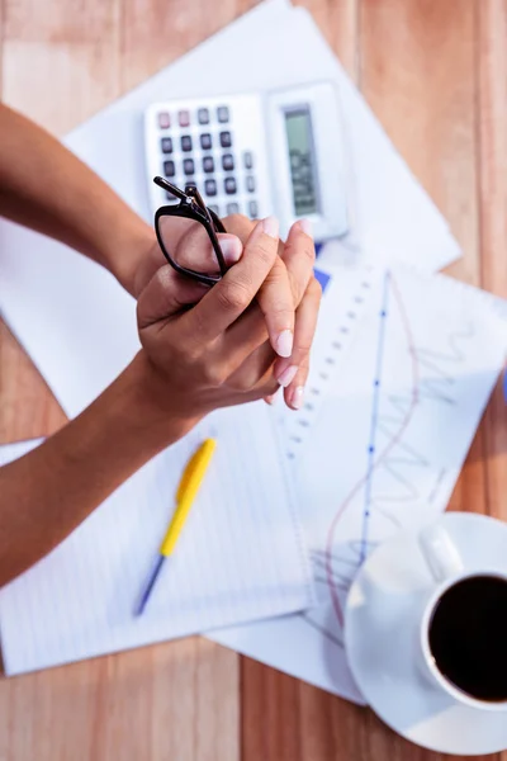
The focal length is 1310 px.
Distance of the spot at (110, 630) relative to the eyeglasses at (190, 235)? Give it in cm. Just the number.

32.0

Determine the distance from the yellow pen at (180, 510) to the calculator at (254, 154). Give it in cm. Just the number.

27.7

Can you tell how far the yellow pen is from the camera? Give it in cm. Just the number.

97.3

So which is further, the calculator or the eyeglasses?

calculator

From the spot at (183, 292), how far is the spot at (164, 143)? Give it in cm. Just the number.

22.7

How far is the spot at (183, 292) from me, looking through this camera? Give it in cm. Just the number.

81.1

